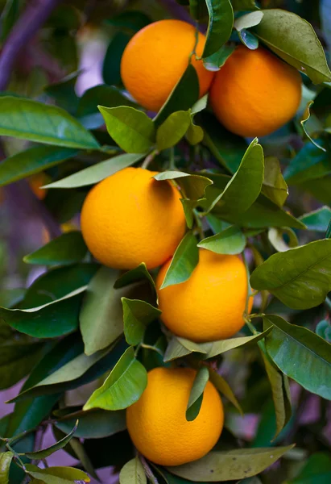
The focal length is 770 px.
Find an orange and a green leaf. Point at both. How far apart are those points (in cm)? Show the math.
Orange: pixel (133, 219), depth ≈ 53.8 cm
Green leaf: pixel (225, 465), depth ≈ 57.9 cm
Difference across the image ≈ 19.4 cm
Depth difference = 57.9 - 53.8 = 4.1 cm
Distance = √(difference across the image² + depth difference²) = √(19.4² + 4.1²) = 19.8 cm
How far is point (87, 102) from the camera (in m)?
0.681
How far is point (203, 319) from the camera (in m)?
0.543
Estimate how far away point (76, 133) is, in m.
0.612
